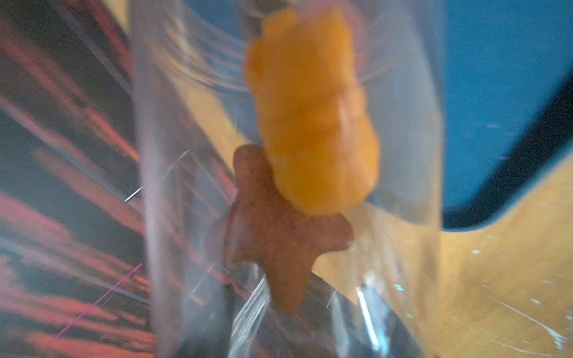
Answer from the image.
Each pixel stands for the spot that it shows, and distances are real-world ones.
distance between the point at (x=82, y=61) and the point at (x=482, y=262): 45.6 cm
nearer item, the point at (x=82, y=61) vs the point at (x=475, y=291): the point at (x=475, y=291)
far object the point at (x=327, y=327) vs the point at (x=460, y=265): the point at (x=460, y=265)
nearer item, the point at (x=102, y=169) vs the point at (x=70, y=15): the point at (x=70, y=15)
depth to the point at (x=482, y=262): 13.8 cm
